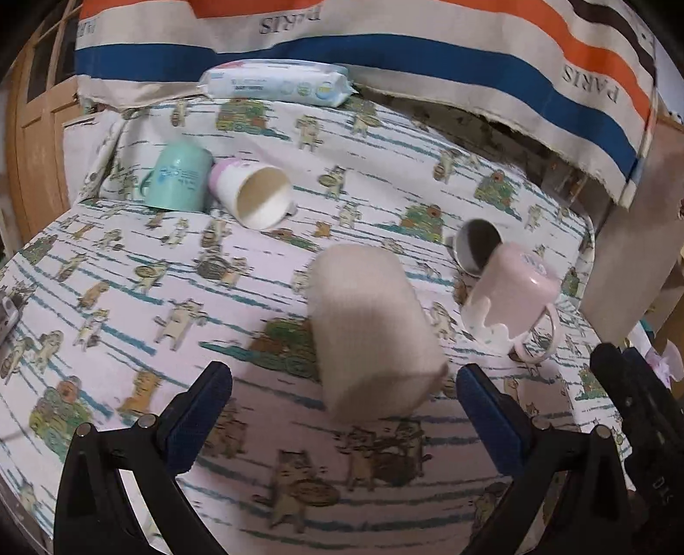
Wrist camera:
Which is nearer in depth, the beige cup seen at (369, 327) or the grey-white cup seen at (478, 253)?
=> The beige cup sits closer.
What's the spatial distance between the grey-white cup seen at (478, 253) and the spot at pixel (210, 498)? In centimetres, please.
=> Estimated: 43.2 cm.
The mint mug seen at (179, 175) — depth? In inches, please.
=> Looks like 10.8 in.
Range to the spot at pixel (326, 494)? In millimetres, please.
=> That's 112 mm.
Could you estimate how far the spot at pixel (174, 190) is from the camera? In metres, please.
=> I'd say 0.274 m.
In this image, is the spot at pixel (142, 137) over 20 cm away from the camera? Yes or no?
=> Yes
